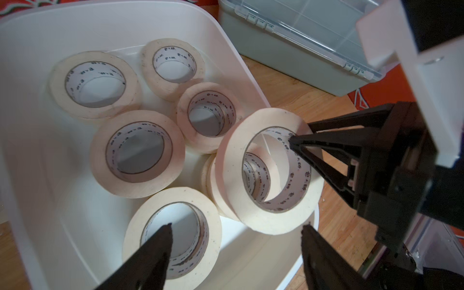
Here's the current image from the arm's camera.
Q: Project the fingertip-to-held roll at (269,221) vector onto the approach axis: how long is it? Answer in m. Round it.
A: 0.05 m
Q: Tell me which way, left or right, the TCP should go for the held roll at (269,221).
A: right
